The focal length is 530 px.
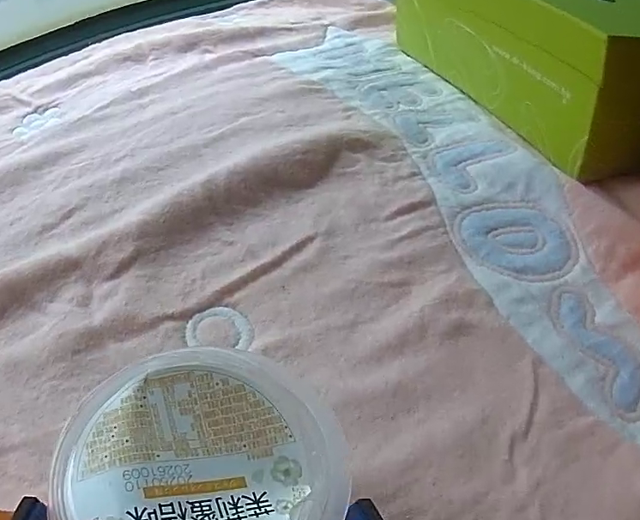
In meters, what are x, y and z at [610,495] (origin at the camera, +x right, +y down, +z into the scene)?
(0.103, 0.070, 0.147)

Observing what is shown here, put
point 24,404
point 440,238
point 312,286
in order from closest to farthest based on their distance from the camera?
point 24,404 → point 312,286 → point 440,238

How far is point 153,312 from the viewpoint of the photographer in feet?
0.670

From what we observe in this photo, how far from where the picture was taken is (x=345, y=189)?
0.261 meters

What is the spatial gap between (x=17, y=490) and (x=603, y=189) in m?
0.311

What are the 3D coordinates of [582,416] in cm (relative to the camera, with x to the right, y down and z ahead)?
(9.8, 5.0, 17.0)

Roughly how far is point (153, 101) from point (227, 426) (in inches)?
11.50

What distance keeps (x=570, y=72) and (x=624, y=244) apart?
0.293 feet

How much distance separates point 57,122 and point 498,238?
0.988ft

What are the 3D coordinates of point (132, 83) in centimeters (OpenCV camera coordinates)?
(-13.5, -14.1, 37.6)

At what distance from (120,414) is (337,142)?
0.670 feet

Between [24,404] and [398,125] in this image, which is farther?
[398,125]

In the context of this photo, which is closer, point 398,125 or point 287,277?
point 287,277

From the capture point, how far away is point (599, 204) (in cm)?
24.0

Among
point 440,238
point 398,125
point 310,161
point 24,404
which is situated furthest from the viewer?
point 398,125

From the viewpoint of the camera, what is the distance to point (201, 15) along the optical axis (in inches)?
20.10

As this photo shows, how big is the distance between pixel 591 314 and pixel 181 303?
174mm

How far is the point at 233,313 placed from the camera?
0.669 ft

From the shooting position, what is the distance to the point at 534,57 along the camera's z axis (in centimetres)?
26.5

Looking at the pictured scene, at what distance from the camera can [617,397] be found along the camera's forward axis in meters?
0.175

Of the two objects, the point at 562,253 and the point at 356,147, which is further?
the point at 356,147

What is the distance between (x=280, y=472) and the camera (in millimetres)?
109

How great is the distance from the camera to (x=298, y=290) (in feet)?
0.697
